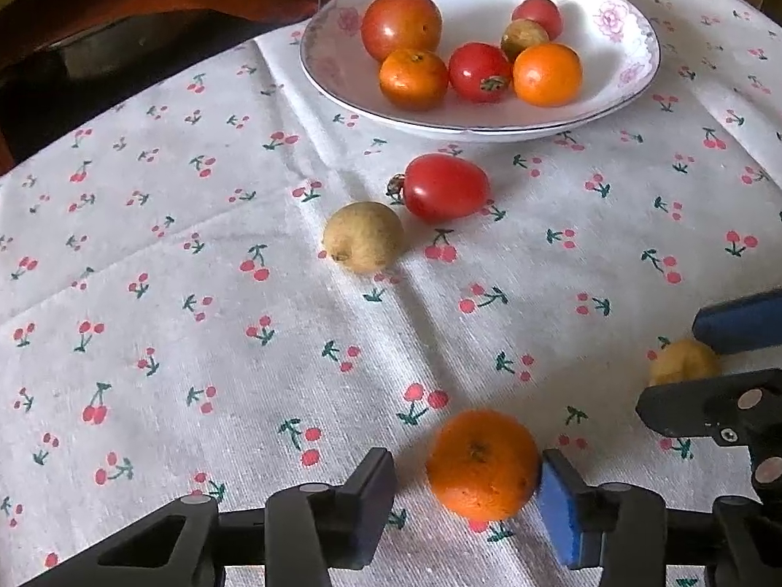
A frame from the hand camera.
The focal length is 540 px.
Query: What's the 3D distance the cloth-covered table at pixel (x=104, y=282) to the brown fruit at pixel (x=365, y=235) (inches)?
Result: 5.2 inches
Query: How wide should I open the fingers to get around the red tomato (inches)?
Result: 1.3 inches
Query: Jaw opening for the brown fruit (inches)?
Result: 1.2 inches
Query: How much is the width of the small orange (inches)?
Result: 1.3 inches
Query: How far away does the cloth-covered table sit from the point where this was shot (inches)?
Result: 8.3 inches
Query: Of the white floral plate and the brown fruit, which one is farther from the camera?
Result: The white floral plate
